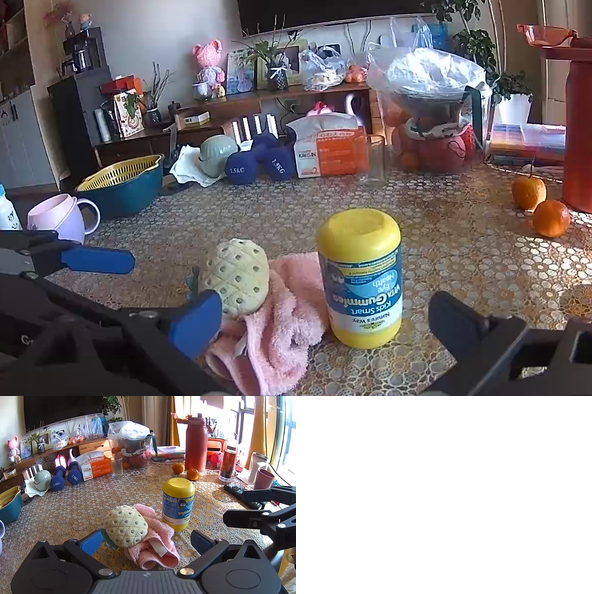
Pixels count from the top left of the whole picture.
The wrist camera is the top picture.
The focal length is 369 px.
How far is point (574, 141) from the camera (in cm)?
42.1
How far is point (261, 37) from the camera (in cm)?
204.4
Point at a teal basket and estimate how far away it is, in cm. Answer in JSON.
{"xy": [123, 184], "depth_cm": 57.9}
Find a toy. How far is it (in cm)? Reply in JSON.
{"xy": [236, 276], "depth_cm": 29.2}
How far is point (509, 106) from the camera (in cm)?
156.7
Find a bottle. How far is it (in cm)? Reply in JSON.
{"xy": [362, 278], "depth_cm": 25.1}
